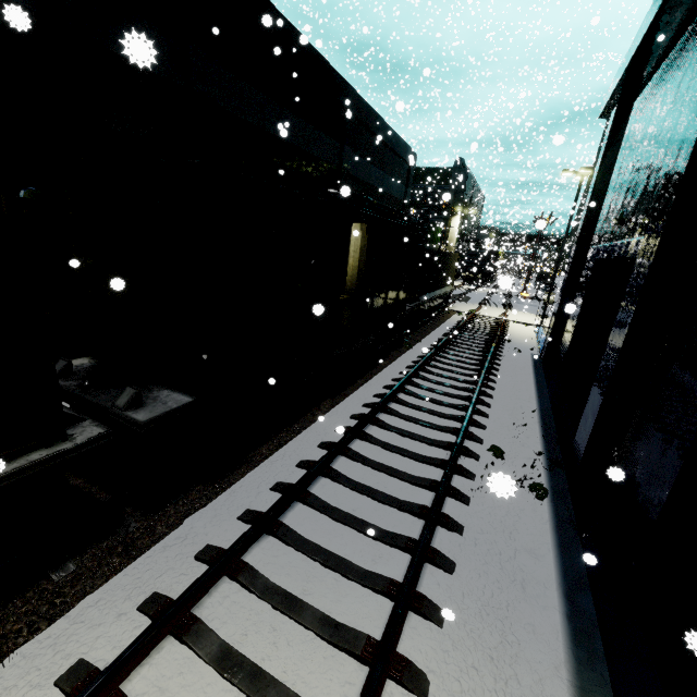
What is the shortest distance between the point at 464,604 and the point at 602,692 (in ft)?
4.83

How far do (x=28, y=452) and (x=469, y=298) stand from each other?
120 feet

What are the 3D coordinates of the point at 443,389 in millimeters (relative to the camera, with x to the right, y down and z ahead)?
(3010, 1290, 11008)

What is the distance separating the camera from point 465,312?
2400 cm

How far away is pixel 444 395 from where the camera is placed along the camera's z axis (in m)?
10.5

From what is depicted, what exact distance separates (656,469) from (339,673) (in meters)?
4.93

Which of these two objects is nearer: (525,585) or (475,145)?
(525,585)

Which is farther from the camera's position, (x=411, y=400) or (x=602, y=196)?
(x=602, y=196)

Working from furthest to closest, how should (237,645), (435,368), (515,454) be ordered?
(435,368) → (515,454) → (237,645)

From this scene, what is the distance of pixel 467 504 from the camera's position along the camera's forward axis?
19.6 feet

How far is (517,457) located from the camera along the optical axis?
25.8 feet

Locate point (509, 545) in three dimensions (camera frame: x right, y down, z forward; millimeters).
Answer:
(2481, 3036, 5383)

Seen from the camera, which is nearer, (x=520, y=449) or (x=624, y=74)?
(x=520, y=449)

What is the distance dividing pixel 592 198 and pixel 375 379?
1122cm

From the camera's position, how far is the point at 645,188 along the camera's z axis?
8.69 m

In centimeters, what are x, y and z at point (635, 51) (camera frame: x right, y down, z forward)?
(790, -817, 959)

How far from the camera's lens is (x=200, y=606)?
391cm

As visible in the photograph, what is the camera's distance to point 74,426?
440 centimetres

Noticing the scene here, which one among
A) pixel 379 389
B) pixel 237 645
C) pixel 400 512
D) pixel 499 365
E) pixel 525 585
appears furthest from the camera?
pixel 499 365

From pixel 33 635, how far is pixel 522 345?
19515mm

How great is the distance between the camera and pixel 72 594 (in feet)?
13.1

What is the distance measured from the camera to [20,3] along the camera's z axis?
20.6 ft

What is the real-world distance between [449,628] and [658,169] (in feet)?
33.9
